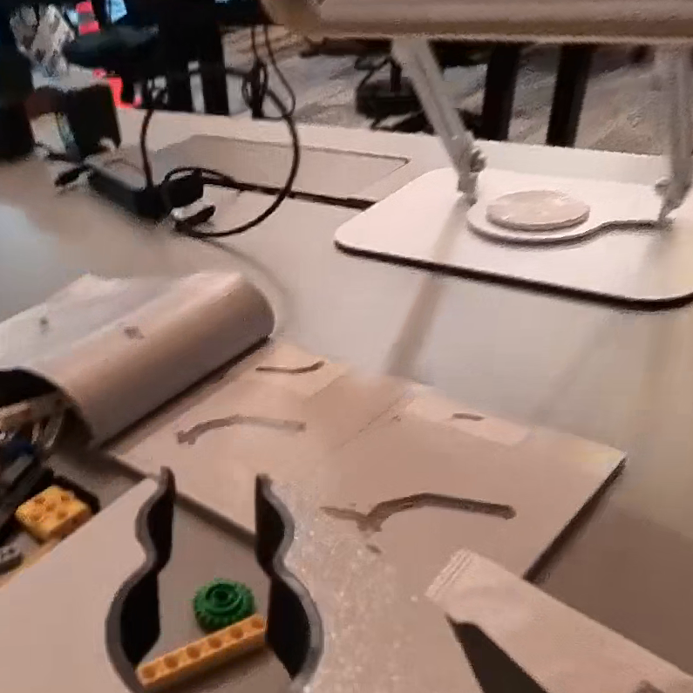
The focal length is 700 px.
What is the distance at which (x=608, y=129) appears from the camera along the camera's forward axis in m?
3.244

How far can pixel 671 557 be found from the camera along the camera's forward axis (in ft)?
0.852

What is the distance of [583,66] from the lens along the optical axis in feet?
6.874

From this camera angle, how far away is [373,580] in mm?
99

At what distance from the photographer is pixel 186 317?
36.4 cm

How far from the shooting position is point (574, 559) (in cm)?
25.9

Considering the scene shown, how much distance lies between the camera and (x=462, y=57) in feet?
8.718

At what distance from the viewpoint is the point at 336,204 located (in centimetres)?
61.1

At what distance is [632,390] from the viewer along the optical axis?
354mm
